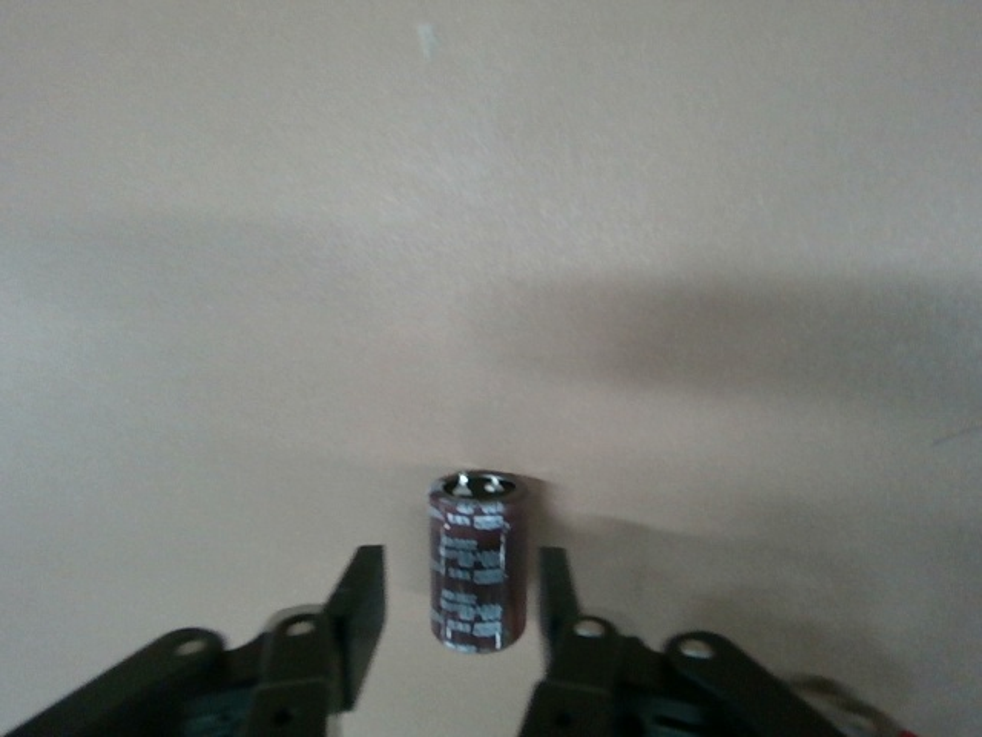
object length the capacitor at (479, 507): 5.1 cm.
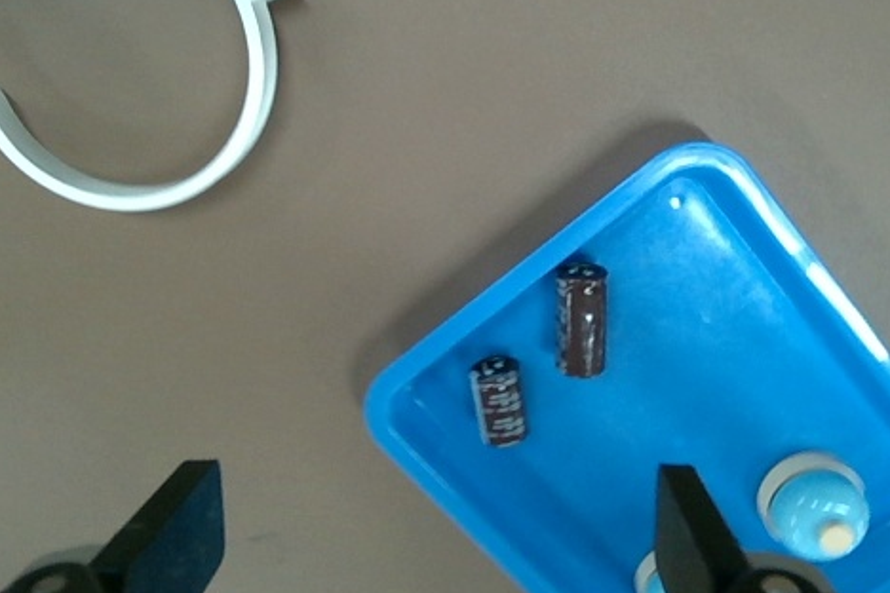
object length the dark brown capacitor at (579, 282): 6.5 cm.
